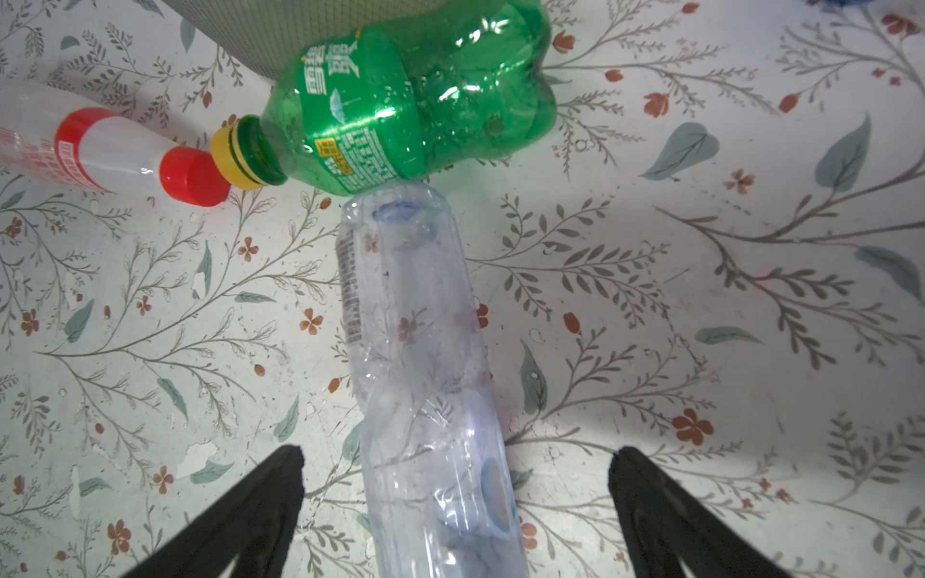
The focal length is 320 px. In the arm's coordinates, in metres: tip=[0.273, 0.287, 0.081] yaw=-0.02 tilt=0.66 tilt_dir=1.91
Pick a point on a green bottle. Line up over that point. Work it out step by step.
Green bottle: at (412, 95)
Going straight down, the gripper lands at: (479, 440)
Offset right in the image: about -0.021 m
Offset up in the image: about 0.122 m
Image right, in the arm's axes = (cos(yaw), sin(yaw)) = (cos(-0.02), sin(-0.02)) = (1.000, -0.020)
Image up, in the arm's axes = (-sin(yaw), cos(yaw)) = (0.020, 1.000)
Move = offset right * image right + offset up * image up = -0.021 * (1.000, -0.020) + 0.122 * (0.020, 1.000) = (-0.019, 0.122) m
Target = tip + move = (0.273, 0.287) + (-0.019, 0.122) = (0.254, 0.409) m
Length of the move = sqrt((-0.019)^2 + 0.122^2) = 0.123 m
Lined up before the move (within 0.02 m)? 0.123 >= 0.02, so no
